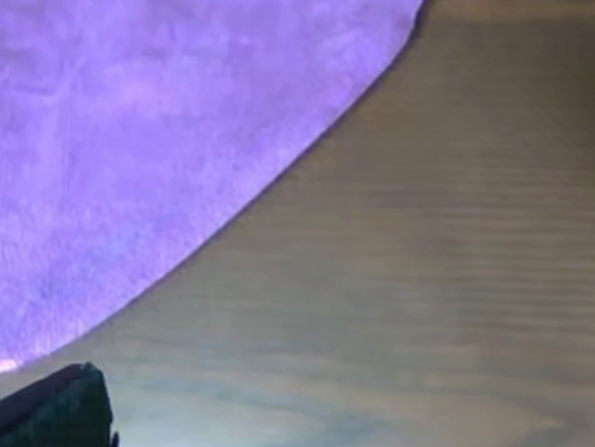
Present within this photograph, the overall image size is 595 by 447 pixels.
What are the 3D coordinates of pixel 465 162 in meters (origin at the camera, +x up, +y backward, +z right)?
(0.027, -0.318, 0.075)

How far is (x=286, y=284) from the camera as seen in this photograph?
0.325 m

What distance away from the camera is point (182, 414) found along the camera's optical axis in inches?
12.77

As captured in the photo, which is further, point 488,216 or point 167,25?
point 167,25

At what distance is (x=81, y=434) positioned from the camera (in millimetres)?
95

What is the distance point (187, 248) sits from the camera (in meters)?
0.334

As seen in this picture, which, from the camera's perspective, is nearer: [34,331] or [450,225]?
[450,225]

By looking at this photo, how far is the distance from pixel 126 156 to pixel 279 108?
7.1 cm

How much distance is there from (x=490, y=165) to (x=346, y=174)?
64mm

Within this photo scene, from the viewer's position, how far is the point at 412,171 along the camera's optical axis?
0.322 meters

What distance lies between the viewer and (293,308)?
322 mm

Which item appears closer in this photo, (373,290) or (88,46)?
(373,290)

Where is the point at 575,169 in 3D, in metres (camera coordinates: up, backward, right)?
(0.024, -0.309, 0.124)

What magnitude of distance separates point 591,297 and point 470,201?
67 millimetres

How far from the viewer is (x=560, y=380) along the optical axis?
29.7 centimetres

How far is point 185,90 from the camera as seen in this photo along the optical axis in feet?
1.131

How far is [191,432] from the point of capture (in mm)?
323

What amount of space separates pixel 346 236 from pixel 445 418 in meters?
0.088

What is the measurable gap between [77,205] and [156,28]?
88mm

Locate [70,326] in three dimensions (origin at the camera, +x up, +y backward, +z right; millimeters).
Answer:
(-43, -338, -94)
